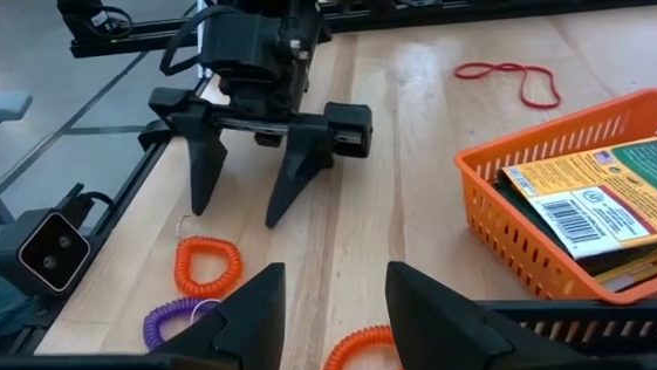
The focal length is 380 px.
Please estimate how far the crayon box seen at x=599, y=201 lies ahead of the gripper tips along its pointing axis.
[1] 0.048 metres
[2] 0.011 metres
[3] 0.023 metres
[4] 0.098 metres
=> 4
What lateral correction lines the TCP up with the crayon box seen at x=599, y=201?
[1] right 0.154 metres
[2] left 0.154 metres
=> 1
